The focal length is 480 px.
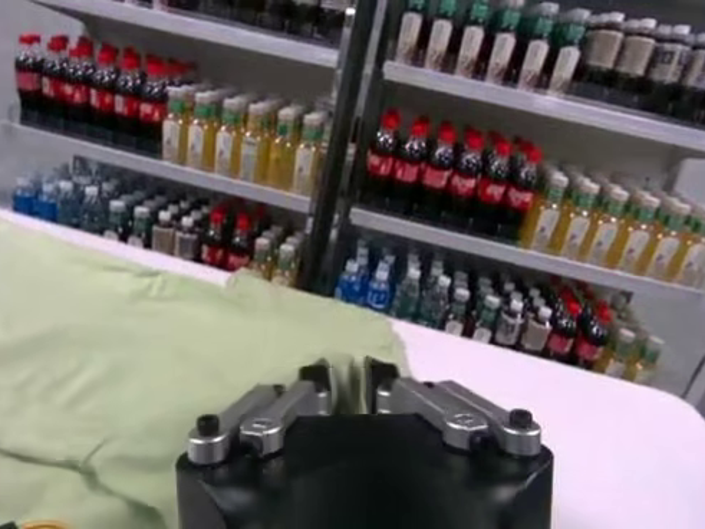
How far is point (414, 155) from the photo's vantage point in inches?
46.87

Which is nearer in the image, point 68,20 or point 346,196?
point 346,196

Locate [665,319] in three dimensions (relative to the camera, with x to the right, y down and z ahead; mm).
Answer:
(872, 154, 1346)

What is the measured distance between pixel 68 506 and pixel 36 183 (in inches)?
55.73

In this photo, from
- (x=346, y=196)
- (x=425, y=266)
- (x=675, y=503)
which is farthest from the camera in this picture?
(x=425, y=266)

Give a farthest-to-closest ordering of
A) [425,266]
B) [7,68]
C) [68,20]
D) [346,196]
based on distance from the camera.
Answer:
[7,68], [68,20], [425,266], [346,196]

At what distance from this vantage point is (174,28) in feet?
3.78

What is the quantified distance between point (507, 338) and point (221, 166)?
872mm

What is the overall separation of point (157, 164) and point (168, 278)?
2.929 ft

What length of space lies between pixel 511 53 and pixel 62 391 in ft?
3.78

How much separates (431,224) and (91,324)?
0.94 metres

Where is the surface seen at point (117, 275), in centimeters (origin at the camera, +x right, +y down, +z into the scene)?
(-22.1, 1.0, 43.8)

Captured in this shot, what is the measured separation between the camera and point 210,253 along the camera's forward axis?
4.263 feet

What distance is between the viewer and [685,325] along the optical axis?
1255 mm

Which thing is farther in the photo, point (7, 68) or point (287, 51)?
point (7, 68)

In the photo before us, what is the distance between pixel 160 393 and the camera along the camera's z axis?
0.32 meters

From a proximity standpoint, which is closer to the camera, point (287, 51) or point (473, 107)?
point (287, 51)

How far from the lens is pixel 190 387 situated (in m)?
0.33

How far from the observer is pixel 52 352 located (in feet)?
1.09

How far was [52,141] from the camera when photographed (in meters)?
1.25

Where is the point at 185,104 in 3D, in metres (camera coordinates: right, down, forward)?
(-0.435, -0.417, 1.227)

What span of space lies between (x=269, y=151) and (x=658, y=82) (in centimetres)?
93.1

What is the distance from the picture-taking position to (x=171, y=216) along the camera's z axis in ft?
4.32
